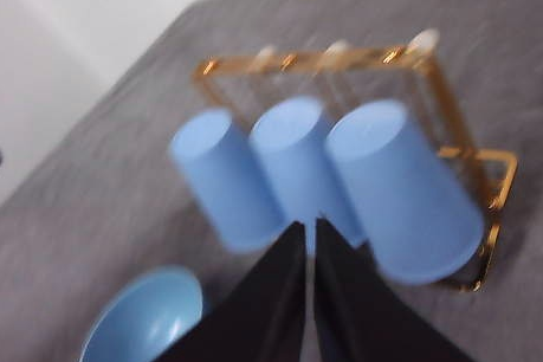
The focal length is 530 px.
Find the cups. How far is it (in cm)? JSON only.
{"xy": [405, 189], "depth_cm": 33.1}
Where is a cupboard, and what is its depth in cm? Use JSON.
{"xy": [496, 185], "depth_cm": 44.0}
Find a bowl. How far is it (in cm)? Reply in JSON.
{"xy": [146, 331], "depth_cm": 48.3}
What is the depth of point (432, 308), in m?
0.39
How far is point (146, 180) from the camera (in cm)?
71.4
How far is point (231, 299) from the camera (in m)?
0.09
